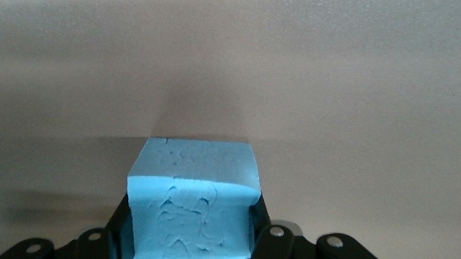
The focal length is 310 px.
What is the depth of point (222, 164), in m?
0.15
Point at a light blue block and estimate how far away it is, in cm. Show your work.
Position in the image: (193, 189)
Edge pixels: (131, 210), (248, 212)
Size in pixels = sqrt((248 - 131)**2 + (212 - 210)**2) = 117 px
Real size ~ 5.1 cm
Depth = focal length * real size / size in pixels = 310 * 5.1 / 117 = 13.5 cm
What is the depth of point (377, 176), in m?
0.19
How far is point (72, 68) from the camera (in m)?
0.18
